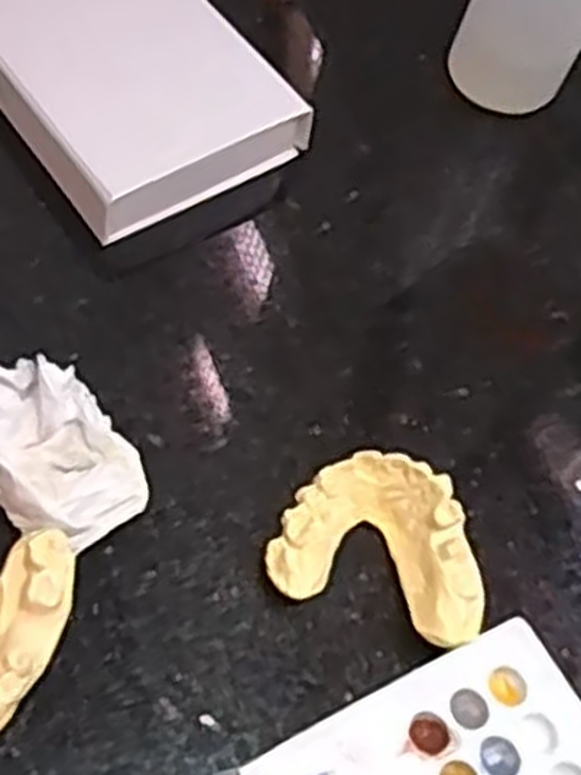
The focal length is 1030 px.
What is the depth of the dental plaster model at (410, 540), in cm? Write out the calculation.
Endpoints: (266, 544), (484, 615)
Actual span ≈ 6.8 cm
Span in the image = √((484 - 266)² + (615 - 544)²) = 229 px
Distance = focal length × actual span / span in the image = 1030 × 6.8 / 229 = 30.6 cm
